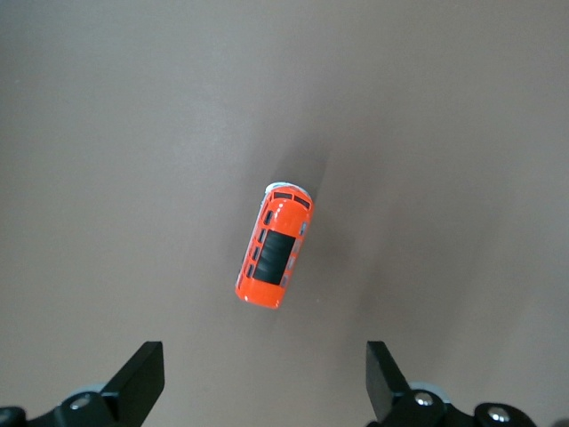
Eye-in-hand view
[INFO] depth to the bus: 326 millimetres
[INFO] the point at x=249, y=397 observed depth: 410 millimetres
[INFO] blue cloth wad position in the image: No blue cloth wad in view
